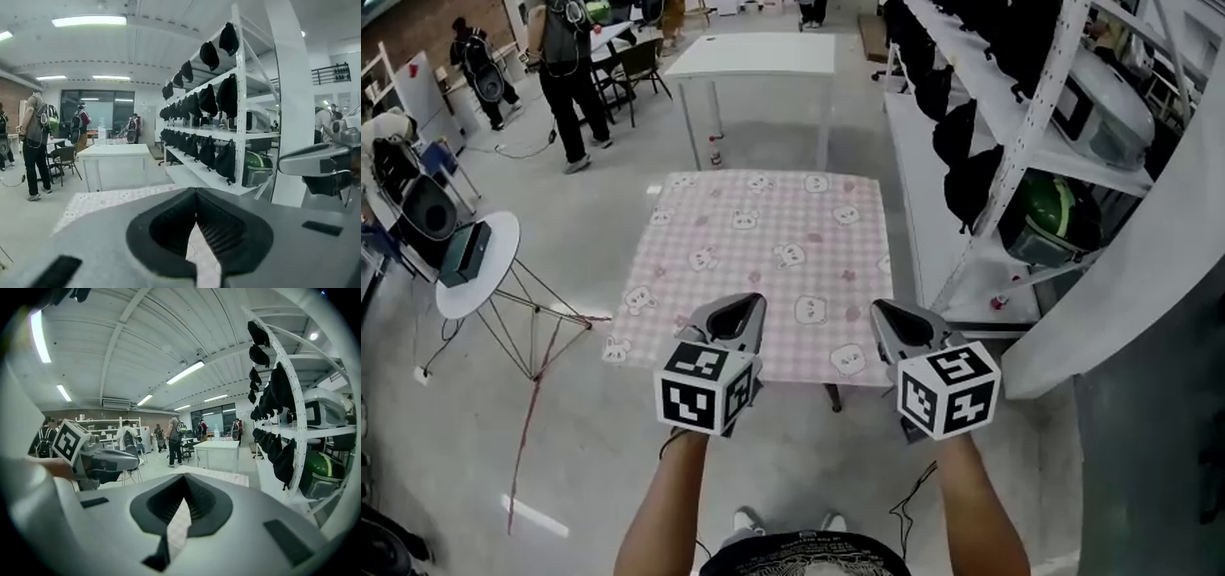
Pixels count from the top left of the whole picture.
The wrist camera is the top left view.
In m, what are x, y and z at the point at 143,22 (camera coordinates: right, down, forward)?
(-0.619, -1.784, 1.267)

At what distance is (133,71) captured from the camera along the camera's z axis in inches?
125.63

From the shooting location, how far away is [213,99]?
3.086 ft

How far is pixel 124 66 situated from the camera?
2.911 m

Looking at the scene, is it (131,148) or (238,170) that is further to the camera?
(131,148)

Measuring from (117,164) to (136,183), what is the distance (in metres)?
1.176

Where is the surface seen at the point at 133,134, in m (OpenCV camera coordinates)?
(-1.537, -0.281, 3.868)

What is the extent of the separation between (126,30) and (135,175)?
2.746m

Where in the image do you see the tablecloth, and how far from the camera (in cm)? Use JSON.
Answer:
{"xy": [105, 200], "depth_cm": 60.1}

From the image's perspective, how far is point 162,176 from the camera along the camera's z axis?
7.949 feet

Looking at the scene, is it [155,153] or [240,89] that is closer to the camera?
[240,89]

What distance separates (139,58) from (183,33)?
5.098 ft

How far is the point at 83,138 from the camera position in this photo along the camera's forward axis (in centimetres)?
293.3

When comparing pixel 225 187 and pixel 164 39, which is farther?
pixel 164 39

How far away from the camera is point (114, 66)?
9.230 ft

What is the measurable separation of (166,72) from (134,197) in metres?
3.691

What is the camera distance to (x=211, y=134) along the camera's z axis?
904 mm

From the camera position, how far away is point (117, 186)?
76.50 inches
